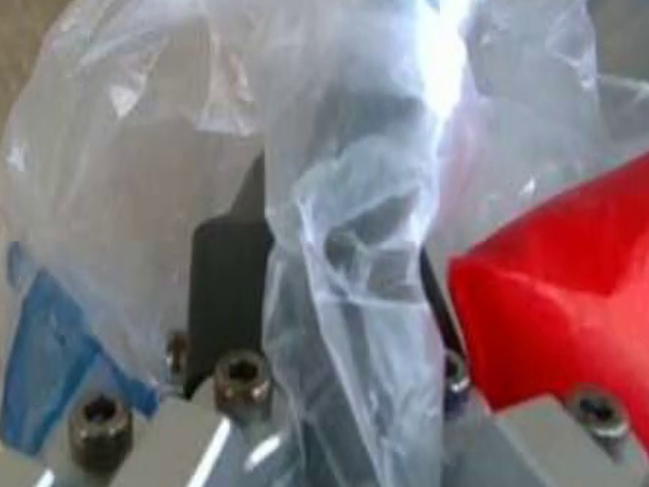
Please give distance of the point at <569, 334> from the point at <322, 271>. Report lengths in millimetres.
Close to 57 mm.

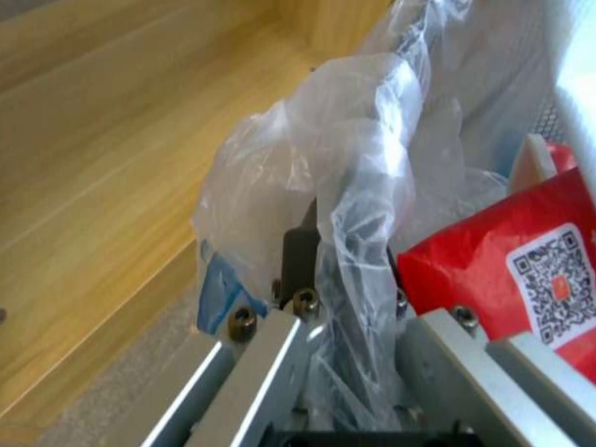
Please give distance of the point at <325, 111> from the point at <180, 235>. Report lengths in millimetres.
Close to 307 mm.

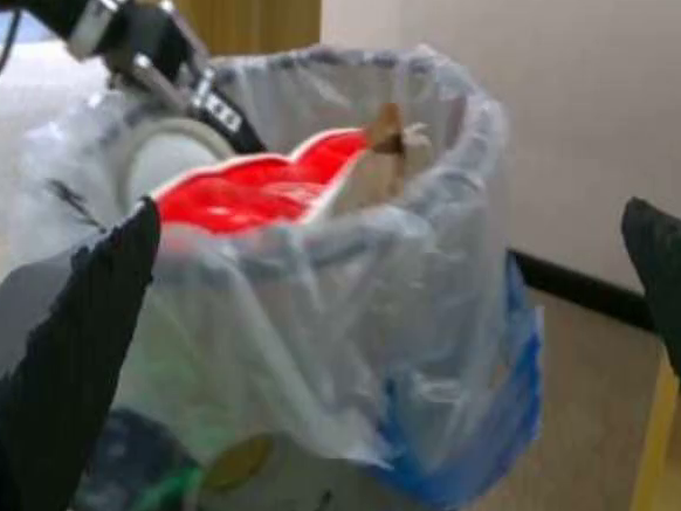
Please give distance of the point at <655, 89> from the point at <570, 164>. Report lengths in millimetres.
Close to 179 mm.

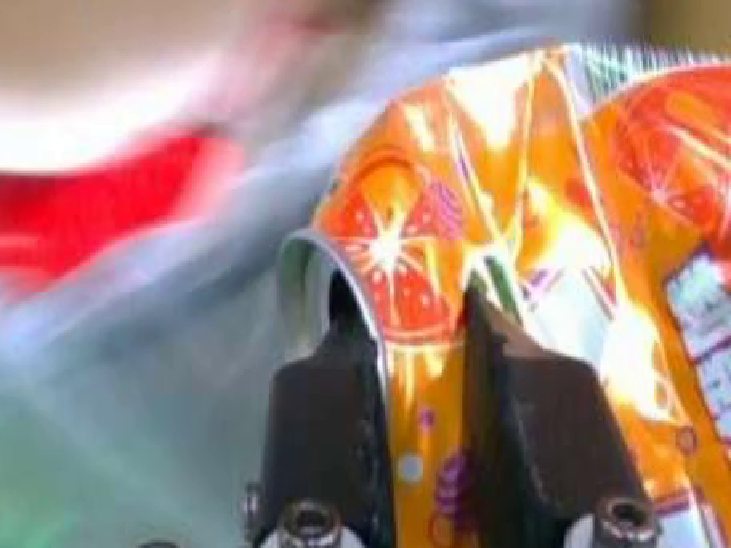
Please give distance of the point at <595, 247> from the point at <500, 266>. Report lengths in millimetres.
Close to 18 mm.

